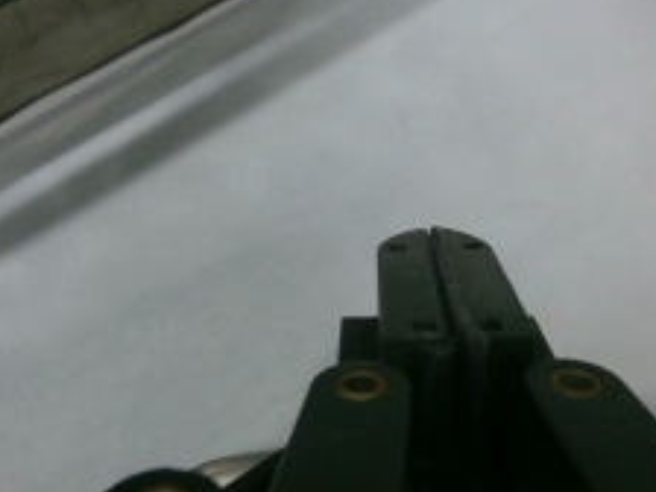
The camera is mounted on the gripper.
Which sits further from the lens, the spot at (71, 10) or the spot at (370, 124)?
A. the spot at (370, 124)
B. the spot at (71, 10)
A
distance from camera to the spot at (112, 174)?
A. 12.9 cm
B. 26.1 cm
A
At what distance from the camera does the spot at (572, 218) appear?
A. 25.9 cm
B. 13.0 cm
C. 6.6 cm
D. 3.3 cm
B
I want to know how far the spot at (370, 98) is from the spot at (572, 218).
A. 8.0 cm
B. 3.1 cm
C. 5.0 cm
C
I'd like the distance from the camera to the spot at (598, 323).
A. 8.6 cm
B. 12.6 cm
B
Quick one: depth of the spot at (282, 361)?
A. 12.2 cm
B. 55.6 cm
C. 26.1 cm
A
Find the distance between the spot at (370, 98) and the camera.
A. 6.5 cm
B. 13.5 cm
C. 28.0 cm
B
Compute the norm of the vector from the spot at (598, 323) to the spot at (370, 124).
A. 9.5 cm
B. 14.4 cm
C. 4.1 cm
D. 6.3 cm
D
